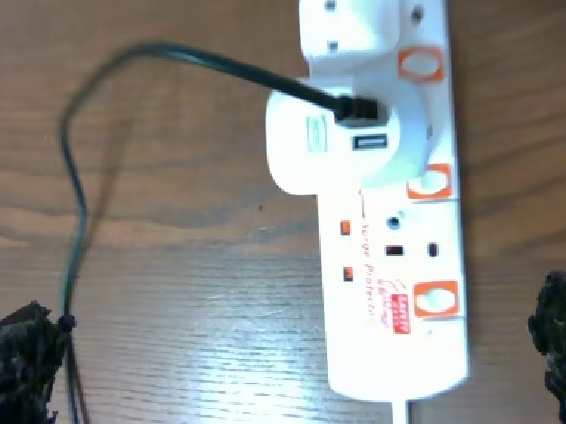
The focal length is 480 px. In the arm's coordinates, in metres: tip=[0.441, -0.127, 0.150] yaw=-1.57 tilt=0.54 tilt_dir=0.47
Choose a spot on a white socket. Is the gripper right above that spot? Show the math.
White socket: pixel (390, 232)
Where the gripper would land: (353, 242)
Error right in the image ≈ 0.018 m
Error up in the image ≈ 0.005 m
Image right, in the arm's axes = (cos(yaw), sin(yaw)) = (cos(-1.57), sin(-1.57)) = (0.001, -1.000)
Image up, in the arm's axes = (-sin(yaw), cos(yaw)) = (1.000, 0.001)
Move = error right × image right + error up × image up = 0.018 × (0.001, -1.000) + 0.005 × (1.000, 0.001) = (0.005, -0.018) m
New position = tip + move = (0.441, -0.127) + (0.005, -0.018) = (0.446, -0.145) m
Length of the move = √(0.005² + (-0.018)²) = 0.019 m
Lined up (within 0.02 m)? 0.019 < 0.02, so yes
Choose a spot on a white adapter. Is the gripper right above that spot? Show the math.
White adapter: pixel (348, 135)
Where the gripper would land: (353, 242)
Error right in the image ≈ 0.002 m
Error up in the image ≈ 0.048 m
Image right, in the arm's axes = (cos(yaw), sin(yaw)) = (cos(-1.57), sin(-1.57)) = (0.001, -1.000)
Image up, in the arm's axes = (-sin(yaw), cos(yaw)) = (1.000, 0.001)
Move = error right × image right + error up × image up = 0.002 × (0.001, -1.000) + 0.048 × (1.000, 0.001) = (0.048, -0.002) m
New position = tip + move = (0.441, -0.127) + (0.048, -0.002) = (0.489, -0.129) m
Length of the move = √(0.048² + (-0.002)²) = 0.048 m
Lined up (within 0.02 m)? 0.048 ≥ 0.02, so no
